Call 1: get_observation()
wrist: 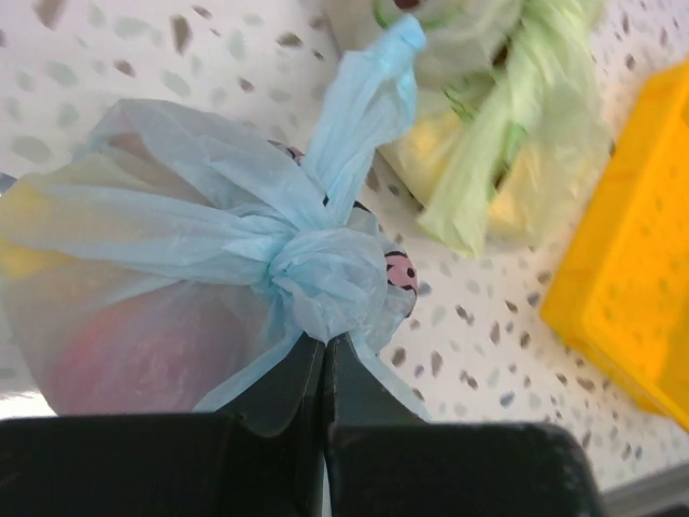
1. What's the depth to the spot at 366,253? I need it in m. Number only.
0.150
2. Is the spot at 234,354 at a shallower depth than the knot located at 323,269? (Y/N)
N
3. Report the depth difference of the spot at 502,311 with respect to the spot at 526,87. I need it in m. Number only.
0.132
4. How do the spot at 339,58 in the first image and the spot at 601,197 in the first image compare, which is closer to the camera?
spot at 339,58 in the first image
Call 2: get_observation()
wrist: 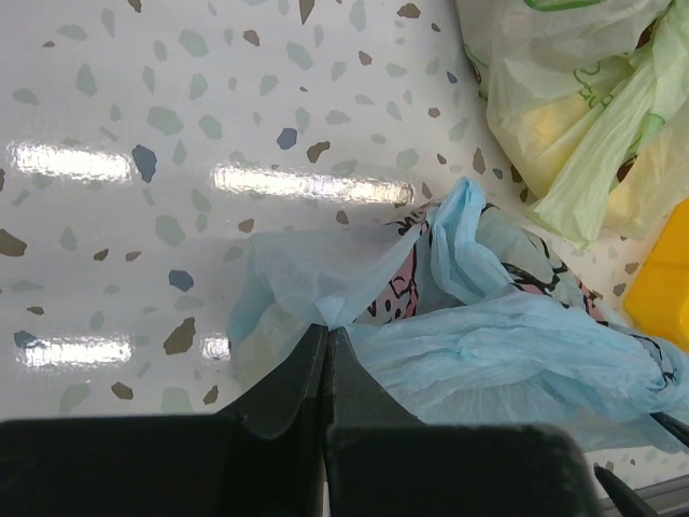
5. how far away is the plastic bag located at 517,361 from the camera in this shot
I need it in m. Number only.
0.197
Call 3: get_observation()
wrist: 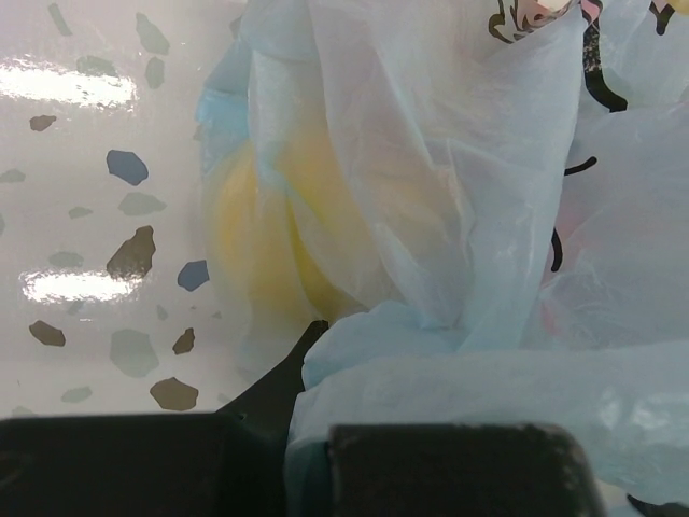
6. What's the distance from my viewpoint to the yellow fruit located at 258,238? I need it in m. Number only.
0.187
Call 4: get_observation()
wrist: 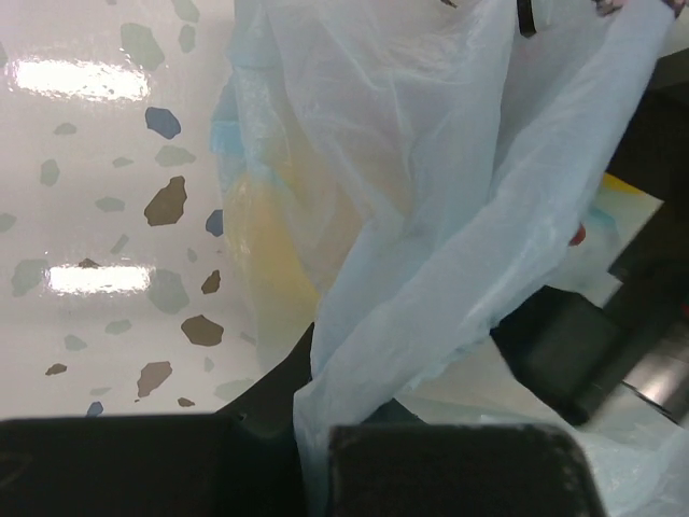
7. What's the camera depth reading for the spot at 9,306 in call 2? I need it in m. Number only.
0.228
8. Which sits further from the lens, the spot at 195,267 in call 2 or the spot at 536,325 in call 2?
spot at 195,267 in call 2
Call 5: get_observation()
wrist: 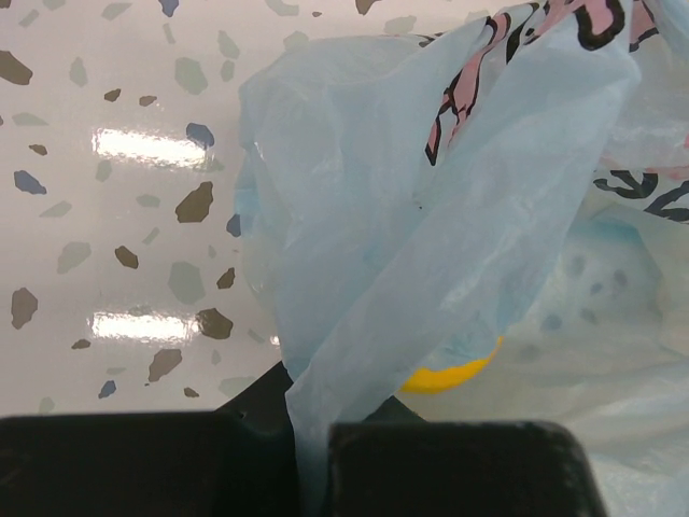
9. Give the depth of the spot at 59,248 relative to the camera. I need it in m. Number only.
0.213
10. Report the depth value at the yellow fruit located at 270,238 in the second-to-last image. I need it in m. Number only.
0.209
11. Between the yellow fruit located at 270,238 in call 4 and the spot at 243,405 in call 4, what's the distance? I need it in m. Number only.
0.138
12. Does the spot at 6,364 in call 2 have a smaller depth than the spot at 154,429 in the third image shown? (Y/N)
N
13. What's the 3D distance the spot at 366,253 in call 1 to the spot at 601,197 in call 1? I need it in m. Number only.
0.398
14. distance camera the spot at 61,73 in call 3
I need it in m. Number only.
0.151
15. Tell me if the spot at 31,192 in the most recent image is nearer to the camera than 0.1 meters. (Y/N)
N
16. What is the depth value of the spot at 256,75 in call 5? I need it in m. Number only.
0.227
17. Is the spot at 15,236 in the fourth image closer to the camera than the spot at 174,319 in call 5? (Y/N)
Y
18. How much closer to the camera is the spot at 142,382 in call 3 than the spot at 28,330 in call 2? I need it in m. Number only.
0.047
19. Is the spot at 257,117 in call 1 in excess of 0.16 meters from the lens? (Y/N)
Y
